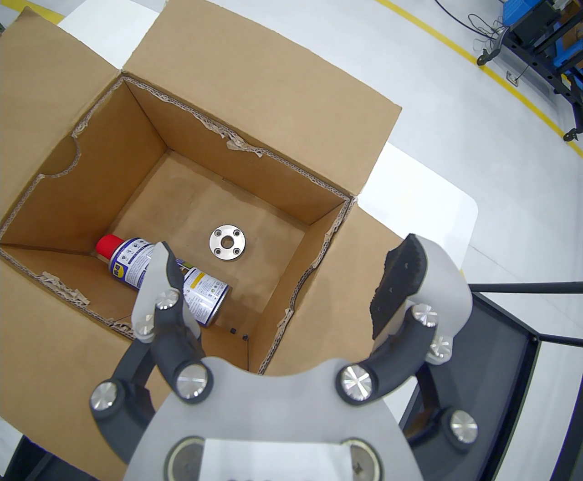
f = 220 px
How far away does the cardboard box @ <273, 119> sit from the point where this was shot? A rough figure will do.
24 cm
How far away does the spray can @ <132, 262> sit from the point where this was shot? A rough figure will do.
29 cm
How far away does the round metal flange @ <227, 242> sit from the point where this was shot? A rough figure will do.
37 cm
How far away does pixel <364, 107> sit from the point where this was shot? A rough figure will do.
24 cm
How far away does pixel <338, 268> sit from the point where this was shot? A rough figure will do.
23 cm
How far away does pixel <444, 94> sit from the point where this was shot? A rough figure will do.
136 cm
